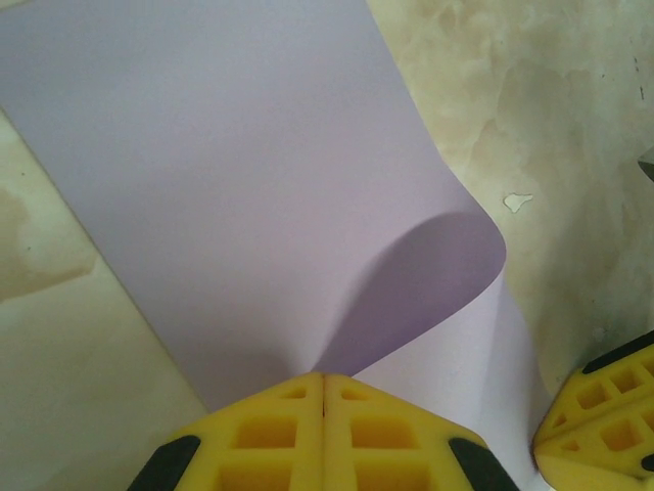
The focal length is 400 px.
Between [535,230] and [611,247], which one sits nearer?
[535,230]

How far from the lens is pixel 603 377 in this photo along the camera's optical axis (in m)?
0.142

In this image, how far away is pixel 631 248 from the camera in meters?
0.182

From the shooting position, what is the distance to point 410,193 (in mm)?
123

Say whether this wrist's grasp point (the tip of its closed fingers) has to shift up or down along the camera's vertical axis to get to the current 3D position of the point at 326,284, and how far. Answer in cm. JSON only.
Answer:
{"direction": "up", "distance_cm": 2.5}

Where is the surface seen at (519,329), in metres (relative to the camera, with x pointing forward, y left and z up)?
(0.143, -0.071, -0.029)

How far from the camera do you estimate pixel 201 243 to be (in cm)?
9.3

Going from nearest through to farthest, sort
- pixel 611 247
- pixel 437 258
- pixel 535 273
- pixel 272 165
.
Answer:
pixel 272 165
pixel 437 258
pixel 535 273
pixel 611 247

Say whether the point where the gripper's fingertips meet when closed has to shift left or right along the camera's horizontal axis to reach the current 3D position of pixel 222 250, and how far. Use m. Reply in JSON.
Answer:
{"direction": "left", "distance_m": 0.024}

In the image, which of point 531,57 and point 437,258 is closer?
point 437,258

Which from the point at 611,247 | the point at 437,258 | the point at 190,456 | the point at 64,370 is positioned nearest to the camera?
the point at 190,456

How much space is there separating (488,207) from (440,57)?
0.173ft

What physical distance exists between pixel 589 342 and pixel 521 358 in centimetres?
4.3

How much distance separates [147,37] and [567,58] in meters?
0.165

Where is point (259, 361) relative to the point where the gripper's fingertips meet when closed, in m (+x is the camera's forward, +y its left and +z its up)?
(0.005, 0.016, 0.007)

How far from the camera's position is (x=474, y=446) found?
62 millimetres

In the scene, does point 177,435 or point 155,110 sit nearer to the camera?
point 177,435

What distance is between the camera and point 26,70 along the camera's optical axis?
0.260 feet

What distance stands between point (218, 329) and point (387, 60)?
0.303ft

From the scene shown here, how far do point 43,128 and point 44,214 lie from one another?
1.7 cm

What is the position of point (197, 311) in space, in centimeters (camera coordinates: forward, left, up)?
(9.2, 2.8, -1.4)

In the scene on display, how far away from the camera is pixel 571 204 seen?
162mm

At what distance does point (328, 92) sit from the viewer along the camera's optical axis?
11.1cm

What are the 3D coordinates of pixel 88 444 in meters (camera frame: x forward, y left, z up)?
(0.081, 0.047, -0.040)

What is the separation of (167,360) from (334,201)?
5.8cm

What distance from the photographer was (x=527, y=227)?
14.8 cm

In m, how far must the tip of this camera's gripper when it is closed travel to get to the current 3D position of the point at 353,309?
0.026
